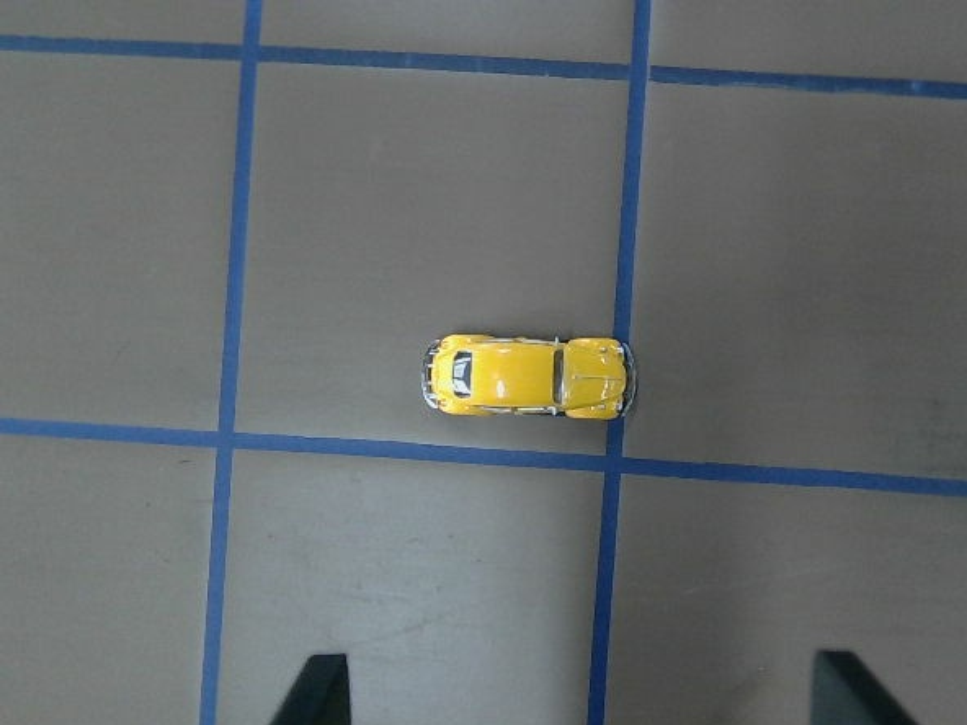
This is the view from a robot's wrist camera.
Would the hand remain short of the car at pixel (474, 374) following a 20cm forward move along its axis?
Yes
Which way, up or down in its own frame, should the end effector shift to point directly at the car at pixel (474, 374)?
You'd move up.
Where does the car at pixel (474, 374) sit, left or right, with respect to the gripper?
Confirmed: left.
